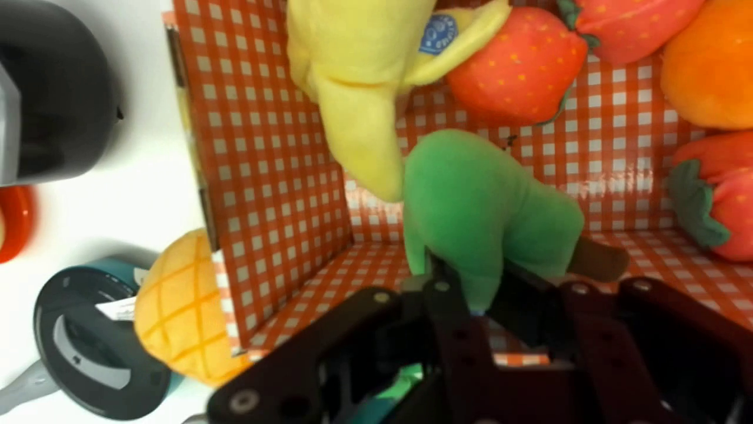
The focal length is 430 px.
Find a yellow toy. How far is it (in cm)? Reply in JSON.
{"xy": [179, 324], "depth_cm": 20.4}
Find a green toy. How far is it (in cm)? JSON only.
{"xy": [485, 215], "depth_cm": 14.4}
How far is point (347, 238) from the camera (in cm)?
25.2
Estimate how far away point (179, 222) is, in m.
0.29
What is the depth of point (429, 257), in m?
0.15
